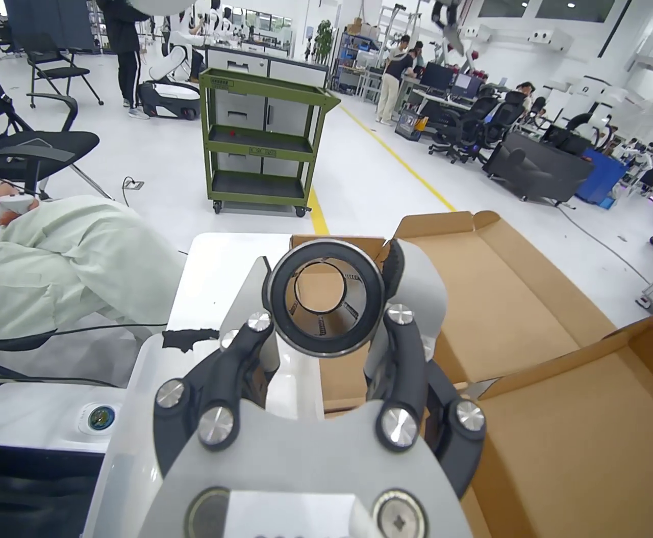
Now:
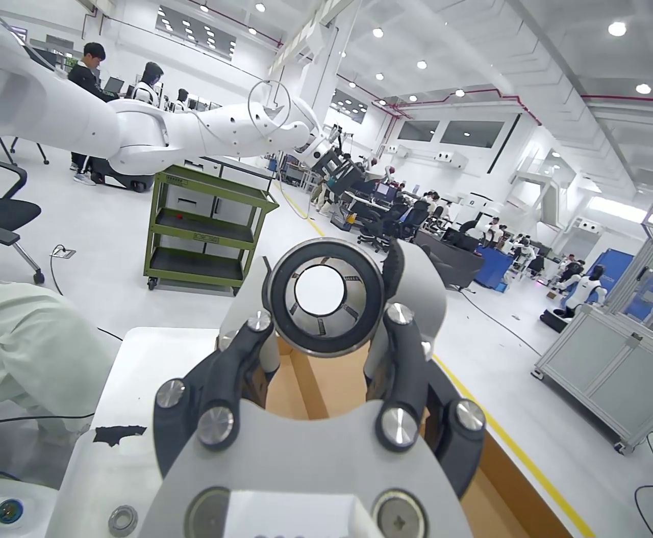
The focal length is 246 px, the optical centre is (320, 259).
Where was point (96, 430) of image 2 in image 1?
[163, 335]
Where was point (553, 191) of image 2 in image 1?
out of view
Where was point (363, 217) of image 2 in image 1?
[436, 122]
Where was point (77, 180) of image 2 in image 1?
[131, 116]
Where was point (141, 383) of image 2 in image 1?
[214, 288]
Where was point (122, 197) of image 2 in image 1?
[176, 127]
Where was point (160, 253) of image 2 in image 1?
[220, 177]
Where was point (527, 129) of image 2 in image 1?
out of view
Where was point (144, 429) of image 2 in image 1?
[217, 334]
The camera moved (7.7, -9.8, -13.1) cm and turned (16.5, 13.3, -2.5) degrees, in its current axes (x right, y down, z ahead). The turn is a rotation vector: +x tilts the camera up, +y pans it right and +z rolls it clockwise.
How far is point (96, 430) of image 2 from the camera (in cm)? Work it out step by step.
In image 1: (163, 335)
Lens distortion: too large to triangulate
Estimated depth ≈ 31.9 cm
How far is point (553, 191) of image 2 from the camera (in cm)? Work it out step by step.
In image 1: out of view, so can't triangulate
Estimated depth ≈ 477.7 cm
